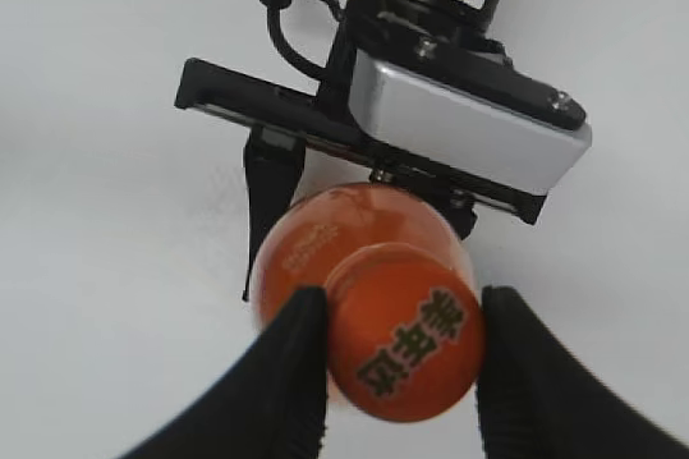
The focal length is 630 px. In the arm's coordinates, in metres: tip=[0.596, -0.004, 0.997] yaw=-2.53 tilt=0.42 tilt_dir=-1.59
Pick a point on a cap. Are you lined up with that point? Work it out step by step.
Cap: at (405, 350)
Going straight down, the gripper lands at: (405, 339)
Error right in the image ≈ -0.004 m
Error up in the image ≈ 0.001 m
Image right, in the arm's axes = (cos(yaw), sin(yaw)) = (cos(-2.53), sin(-2.53)) = (-0.819, -0.574)
Image up, in the arm's axes = (-sin(yaw), cos(yaw)) = (0.574, -0.819)
Move = error right × image right + error up × image up = -0.004 × (-0.819, -0.574) + 0.001 × (0.574, -0.819) = (0.004, 0.001) m
Target = tip + move = (0.596, -0.004) + (0.004, 0.001) = (0.600, -0.003) m
Length of the move = √(0.004² + 0.001²) = 0.004 m
Lined up (within 0.02 m)? 0.004 < 0.02, so yes
